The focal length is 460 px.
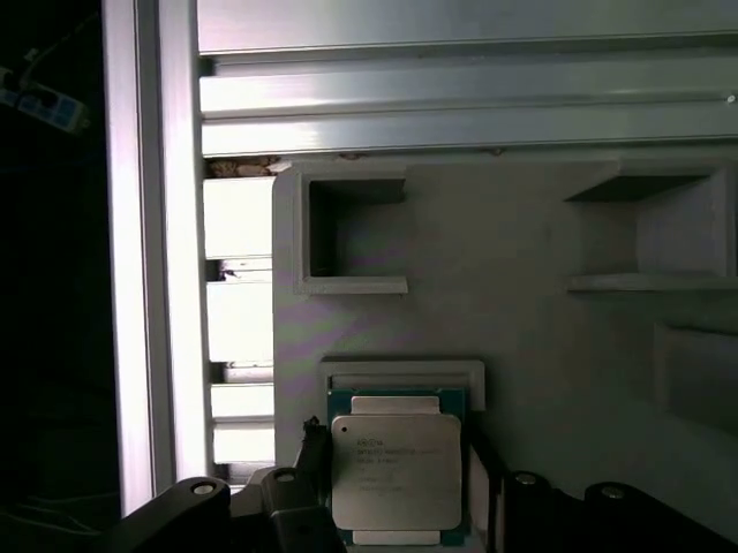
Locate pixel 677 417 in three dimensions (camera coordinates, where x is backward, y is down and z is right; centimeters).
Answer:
(-16.7, 4.9, 11.5)

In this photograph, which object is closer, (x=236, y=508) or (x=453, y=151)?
(x=236, y=508)

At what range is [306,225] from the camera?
0.13 meters

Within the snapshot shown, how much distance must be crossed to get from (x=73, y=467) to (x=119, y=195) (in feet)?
3.63

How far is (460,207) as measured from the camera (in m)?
0.17

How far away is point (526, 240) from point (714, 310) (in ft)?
0.24

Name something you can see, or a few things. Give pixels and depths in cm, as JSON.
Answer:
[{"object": "grey fixture plate", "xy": [519, 334], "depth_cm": 16.8}]

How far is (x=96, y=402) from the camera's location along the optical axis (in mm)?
1009

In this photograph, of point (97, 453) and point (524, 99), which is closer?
point (524, 99)

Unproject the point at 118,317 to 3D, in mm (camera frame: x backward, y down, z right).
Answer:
(-177, 13, -97)

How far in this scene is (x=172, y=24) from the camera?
0.18 m

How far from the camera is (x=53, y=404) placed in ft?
3.32

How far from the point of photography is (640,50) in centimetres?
17.3

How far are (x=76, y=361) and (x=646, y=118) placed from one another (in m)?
1.15

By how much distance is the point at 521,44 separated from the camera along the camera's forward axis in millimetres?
174

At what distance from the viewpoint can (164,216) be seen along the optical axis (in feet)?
0.58

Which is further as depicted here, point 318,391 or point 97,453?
point 97,453

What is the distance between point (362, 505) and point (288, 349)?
6.0cm
